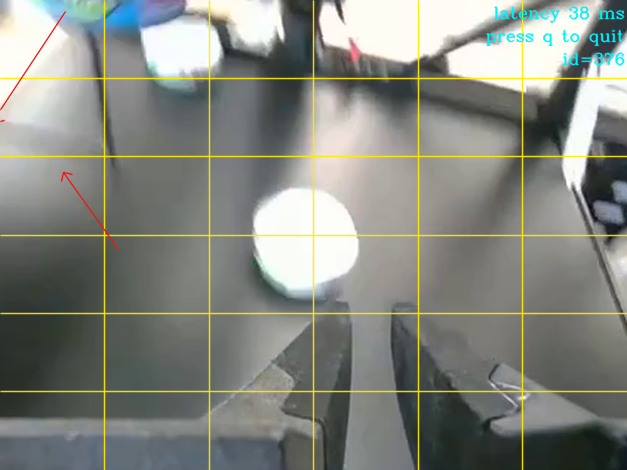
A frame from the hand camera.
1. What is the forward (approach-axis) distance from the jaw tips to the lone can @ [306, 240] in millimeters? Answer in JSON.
{"answer_mm": 283}
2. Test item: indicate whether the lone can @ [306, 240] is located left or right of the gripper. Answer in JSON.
{"answer": "left"}
